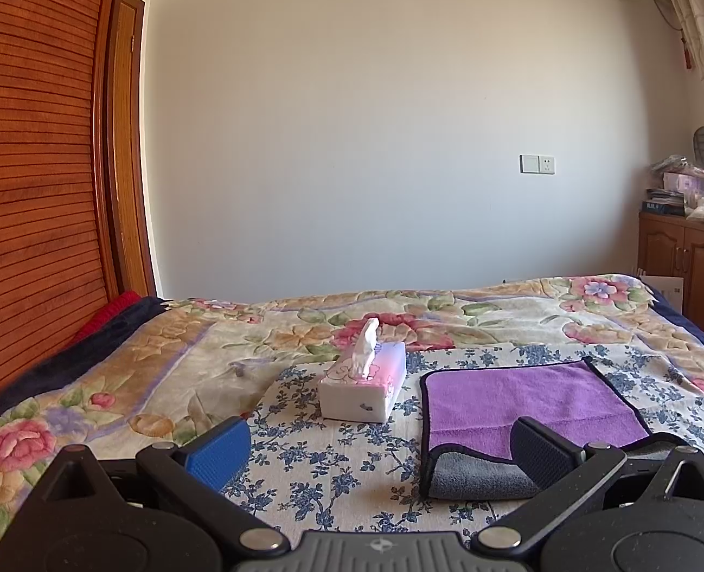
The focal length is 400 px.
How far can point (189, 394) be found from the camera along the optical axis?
617mm

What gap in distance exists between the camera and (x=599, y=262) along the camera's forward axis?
1.692 m

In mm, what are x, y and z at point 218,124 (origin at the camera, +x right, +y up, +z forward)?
(-630, 763, 1724)

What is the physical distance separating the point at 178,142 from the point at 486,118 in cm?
143.7

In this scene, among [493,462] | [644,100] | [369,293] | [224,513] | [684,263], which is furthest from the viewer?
[644,100]

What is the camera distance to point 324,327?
925mm

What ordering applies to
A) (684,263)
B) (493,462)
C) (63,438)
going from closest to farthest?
(493,462), (63,438), (684,263)

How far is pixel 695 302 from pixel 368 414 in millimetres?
1536

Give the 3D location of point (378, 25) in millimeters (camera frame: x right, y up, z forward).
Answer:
(96, 1197, 1563)

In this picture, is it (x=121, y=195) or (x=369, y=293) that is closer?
(x=369, y=293)

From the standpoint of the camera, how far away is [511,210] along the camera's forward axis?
1697mm

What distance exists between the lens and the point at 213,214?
1828 mm

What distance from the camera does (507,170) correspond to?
1660 millimetres

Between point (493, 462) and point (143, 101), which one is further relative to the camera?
point (143, 101)

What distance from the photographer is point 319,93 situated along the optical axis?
5.446ft

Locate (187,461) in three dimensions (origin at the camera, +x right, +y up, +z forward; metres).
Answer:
(-0.044, -0.045, 0.093)

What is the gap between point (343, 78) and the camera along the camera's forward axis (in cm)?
163.6

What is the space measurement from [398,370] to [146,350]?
51.4cm

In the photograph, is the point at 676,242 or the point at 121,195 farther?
the point at 121,195

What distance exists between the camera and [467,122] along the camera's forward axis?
163.4cm

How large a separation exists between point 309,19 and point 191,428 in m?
1.785

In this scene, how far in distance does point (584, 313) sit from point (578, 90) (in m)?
1.304

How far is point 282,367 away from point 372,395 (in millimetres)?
277
